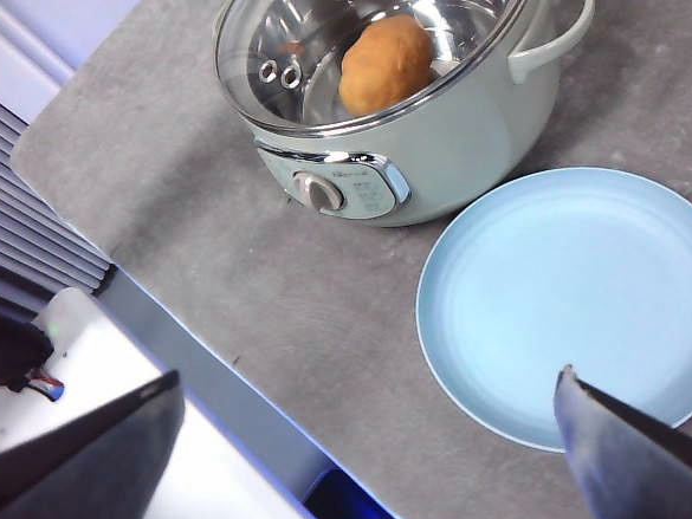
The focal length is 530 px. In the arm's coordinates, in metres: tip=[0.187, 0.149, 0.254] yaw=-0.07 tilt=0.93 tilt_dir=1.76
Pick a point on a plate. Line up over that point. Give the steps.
Plate: at (581, 302)
Where the gripper would land: (494, 507)
Error right in the picture ~ 0.073 m
Error up in the picture ~ 0.126 m
Picture right, in the arm's axes = (cos(yaw), sin(yaw)) = (cos(-0.07), sin(-0.07)) = (0.998, -0.070)
Picture up, in the arm's axes = (-sin(yaw), cos(yaw)) = (0.070, 0.998)
Move = error right * picture right + error up * picture up = 0.073 * (0.998, -0.070) + 0.126 * (0.070, 0.998) = (0.082, 0.121) m
New position = tip + move = (0.187, 0.149) + (0.082, 0.121) = (0.269, 0.270) m
Length of the move = sqrt(0.082**2 + 0.121**2) = 0.146 m
Lined up to begin with (within 0.02 m)? 0.146 >= 0.02, so no
